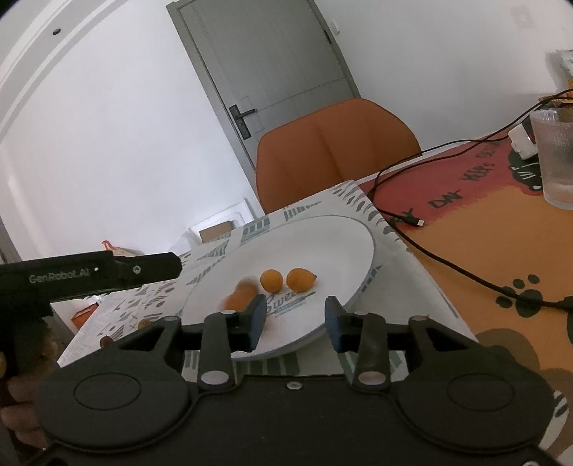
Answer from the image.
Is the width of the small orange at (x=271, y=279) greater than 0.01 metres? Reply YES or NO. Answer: YES.
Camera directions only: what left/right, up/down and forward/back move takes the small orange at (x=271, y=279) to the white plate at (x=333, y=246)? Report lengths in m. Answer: 0.063 right / 0.032 up / 0.011 forward
